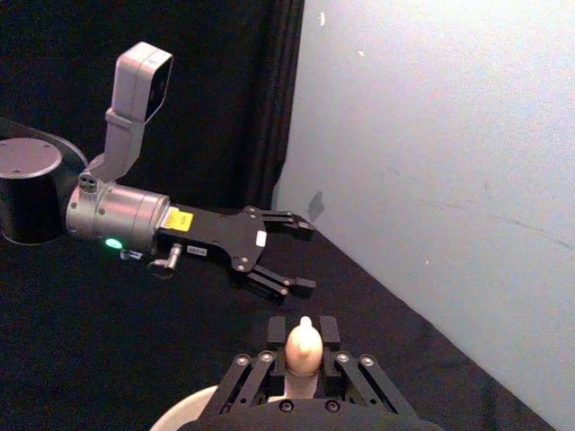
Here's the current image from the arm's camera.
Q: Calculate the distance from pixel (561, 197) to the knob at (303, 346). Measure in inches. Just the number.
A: 14.2
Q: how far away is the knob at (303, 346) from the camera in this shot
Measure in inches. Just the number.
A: 5.6
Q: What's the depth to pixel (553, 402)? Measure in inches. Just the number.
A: 14.2
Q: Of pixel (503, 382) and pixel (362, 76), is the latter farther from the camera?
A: yes
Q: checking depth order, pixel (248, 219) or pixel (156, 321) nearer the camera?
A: pixel (248, 219)
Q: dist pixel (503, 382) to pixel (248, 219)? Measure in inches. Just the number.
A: 13.9
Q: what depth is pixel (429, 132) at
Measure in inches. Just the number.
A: 20.3
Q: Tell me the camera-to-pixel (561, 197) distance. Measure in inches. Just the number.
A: 14.2
